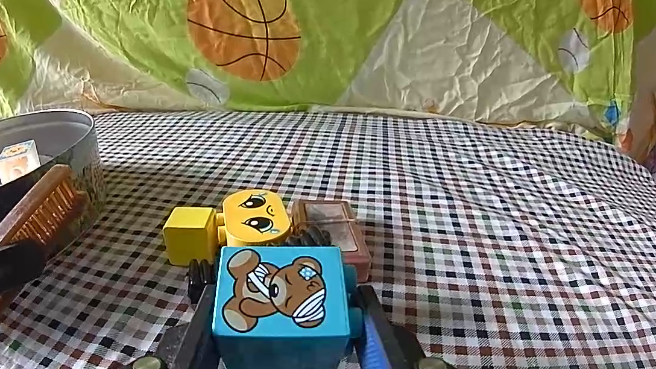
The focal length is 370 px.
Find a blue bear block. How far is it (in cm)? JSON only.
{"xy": [280, 316], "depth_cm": 9.7}
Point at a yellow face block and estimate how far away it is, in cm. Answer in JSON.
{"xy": [253, 215], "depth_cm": 22.0}
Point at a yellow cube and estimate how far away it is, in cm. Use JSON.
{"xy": [190, 231], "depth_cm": 21.5}
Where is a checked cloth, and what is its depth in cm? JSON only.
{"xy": [528, 253], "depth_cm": 22.5}
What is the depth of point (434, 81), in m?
0.461
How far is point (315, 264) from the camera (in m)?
0.110
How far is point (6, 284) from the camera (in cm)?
11.5
